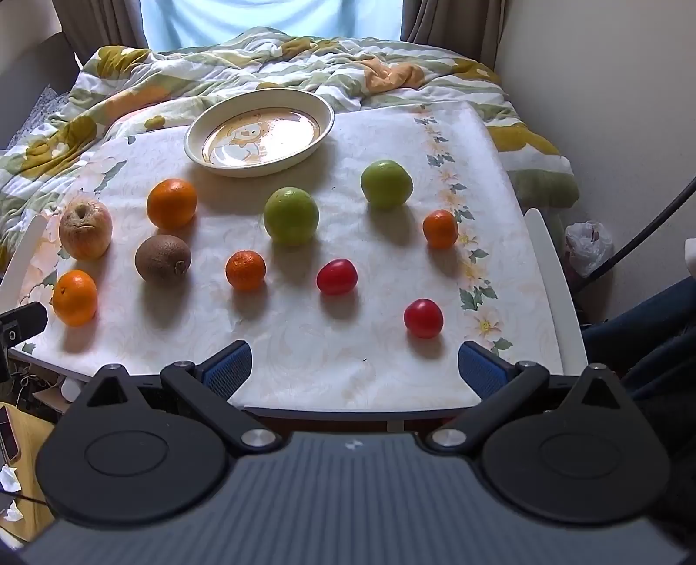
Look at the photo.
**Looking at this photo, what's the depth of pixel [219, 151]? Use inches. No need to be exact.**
15 in

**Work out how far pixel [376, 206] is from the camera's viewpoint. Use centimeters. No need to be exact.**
33 cm

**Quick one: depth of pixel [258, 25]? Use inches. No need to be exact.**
47 in

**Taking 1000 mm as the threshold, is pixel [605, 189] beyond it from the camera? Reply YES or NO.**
NO

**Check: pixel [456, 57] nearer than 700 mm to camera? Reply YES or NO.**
NO

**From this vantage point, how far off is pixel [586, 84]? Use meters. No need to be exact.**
0.62 m

